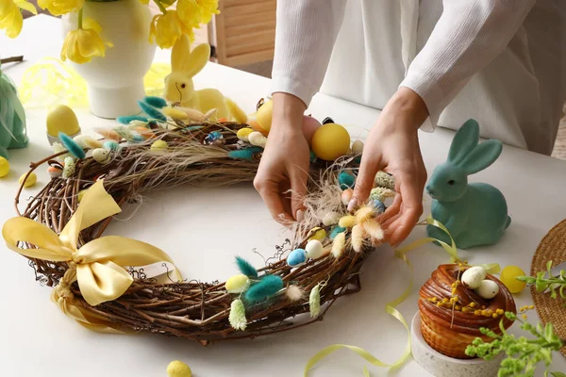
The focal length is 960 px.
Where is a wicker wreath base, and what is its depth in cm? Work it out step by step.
Pixel: (194, 295)
Endpoints: (19, 193), (358, 286)
Apparent size = √((358 - 19)² + (286 - 193)²) = 352 px
Actual size ≈ 40.8 cm
Depth = focal length · actual size / apparent size = 960 · 40.8 / 352 = 111.3 cm
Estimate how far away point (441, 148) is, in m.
1.39
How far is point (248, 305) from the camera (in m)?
1.03
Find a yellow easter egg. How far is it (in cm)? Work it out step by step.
Pixel: (330, 141)
Endpoints: (312, 151), (347, 132)
Apparent size = √((347 - 312)² + (151 - 132)²) = 40 px
Actual size ≈ 5.2 cm
Depth = focal length · actual size / apparent size = 960 · 5.2 / 40 = 124.8 cm
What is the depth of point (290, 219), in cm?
120.1
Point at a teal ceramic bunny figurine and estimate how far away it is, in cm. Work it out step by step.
Pixel: (465, 198)
Endpoints: (466, 122), (469, 247)
Apparent size = √((469 - 466)² + (247 - 122)²) = 125 px
Actual size ≈ 15.3 cm
Depth = focal length · actual size / apparent size = 960 · 15.3 / 125 = 117.5 cm
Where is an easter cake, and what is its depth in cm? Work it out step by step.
Pixel: (461, 307)
Endpoints: (423, 335), (500, 281)
Apparent size = √((500 - 423)² + (335 - 281)²) = 94 px
Actual size ≈ 9.7 cm
Depth = focal length · actual size / apparent size = 960 · 9.7 / 94 = 99.1 cm
